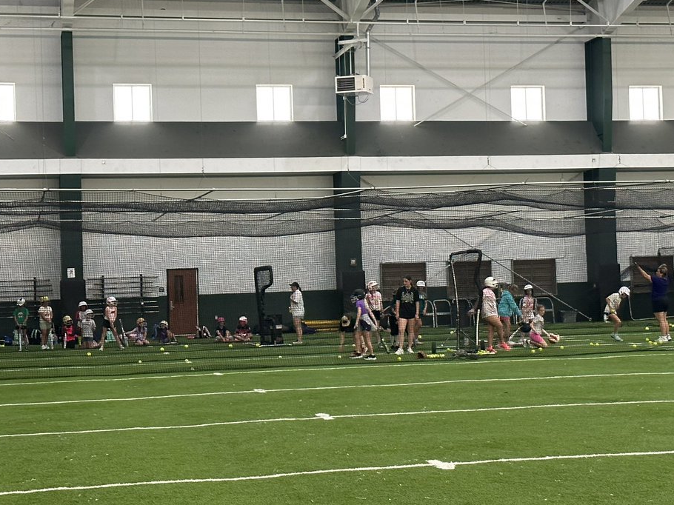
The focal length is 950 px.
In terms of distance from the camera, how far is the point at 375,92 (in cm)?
3123

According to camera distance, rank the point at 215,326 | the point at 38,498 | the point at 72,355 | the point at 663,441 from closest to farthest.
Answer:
the point at 38,498 → the point at 663,441 → the point at 72,355 → the point at 215,326

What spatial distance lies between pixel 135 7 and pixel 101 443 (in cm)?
2285

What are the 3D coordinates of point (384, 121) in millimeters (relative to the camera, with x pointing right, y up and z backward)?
(1545, 4319, -31200)

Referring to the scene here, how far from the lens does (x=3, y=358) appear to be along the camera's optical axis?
2155 cm

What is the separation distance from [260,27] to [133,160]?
601 centimetres

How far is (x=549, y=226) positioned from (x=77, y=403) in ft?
56.2

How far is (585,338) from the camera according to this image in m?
22.5

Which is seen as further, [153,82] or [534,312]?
[153,82]

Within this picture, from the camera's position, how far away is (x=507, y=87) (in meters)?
32.1

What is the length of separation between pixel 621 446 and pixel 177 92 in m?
24.1

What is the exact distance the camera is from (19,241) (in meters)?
29.0

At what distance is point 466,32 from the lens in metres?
31.6

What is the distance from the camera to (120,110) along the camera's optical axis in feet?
98.1

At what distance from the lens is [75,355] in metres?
21.6

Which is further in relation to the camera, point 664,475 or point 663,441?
point 663,441

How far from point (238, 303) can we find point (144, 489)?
2220cm

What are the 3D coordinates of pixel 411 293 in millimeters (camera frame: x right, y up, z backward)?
(1421, -783, -18203)

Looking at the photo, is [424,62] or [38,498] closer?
[38,498]

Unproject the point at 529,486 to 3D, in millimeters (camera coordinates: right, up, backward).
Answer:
(1404, -1704, -6956)

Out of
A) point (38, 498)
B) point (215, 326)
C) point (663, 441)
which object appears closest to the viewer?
point (38, 498)

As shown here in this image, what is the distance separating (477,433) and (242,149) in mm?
21679

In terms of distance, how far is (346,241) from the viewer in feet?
98.0
